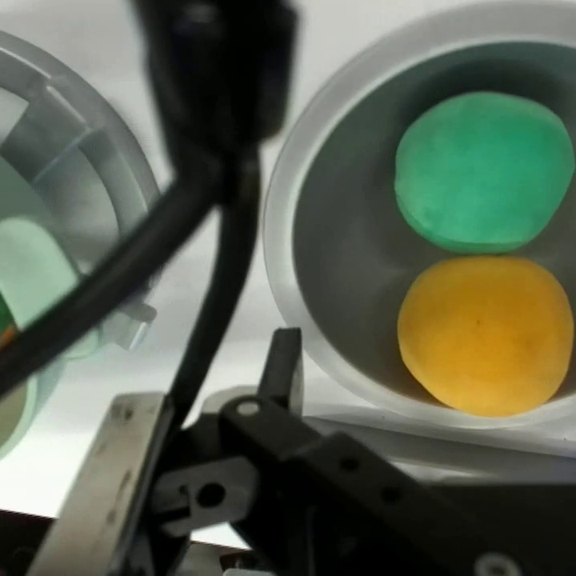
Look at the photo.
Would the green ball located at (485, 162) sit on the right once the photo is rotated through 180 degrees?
No
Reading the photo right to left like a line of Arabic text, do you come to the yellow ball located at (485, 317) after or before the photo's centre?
Before
